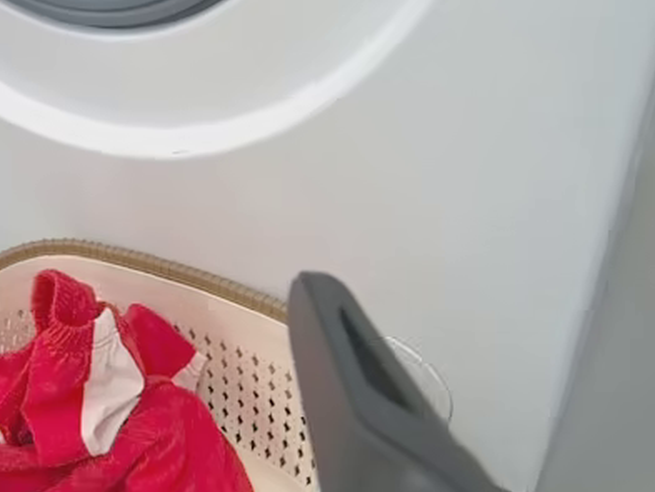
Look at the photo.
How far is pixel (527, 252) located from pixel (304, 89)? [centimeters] About 13.0 cm.
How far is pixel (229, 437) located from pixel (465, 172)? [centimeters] About 26.6 cm.
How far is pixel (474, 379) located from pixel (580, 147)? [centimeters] About 16.5 cm.
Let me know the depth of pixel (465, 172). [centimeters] About 41.0 cm.
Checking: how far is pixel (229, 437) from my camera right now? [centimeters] About 57.5 cm.
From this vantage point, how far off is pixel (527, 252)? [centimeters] About 42.7 cm.
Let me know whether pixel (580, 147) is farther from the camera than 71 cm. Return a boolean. False
